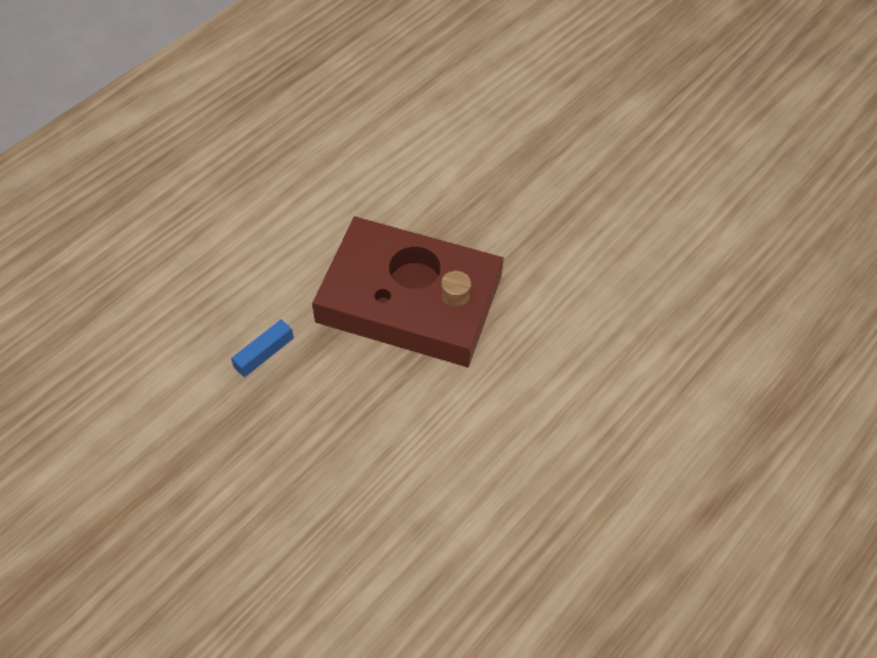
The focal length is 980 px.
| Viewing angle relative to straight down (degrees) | 32 |
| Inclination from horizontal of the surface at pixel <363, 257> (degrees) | 0 |
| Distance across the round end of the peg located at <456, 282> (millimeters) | 26 |
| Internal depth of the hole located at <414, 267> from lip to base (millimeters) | 27 |
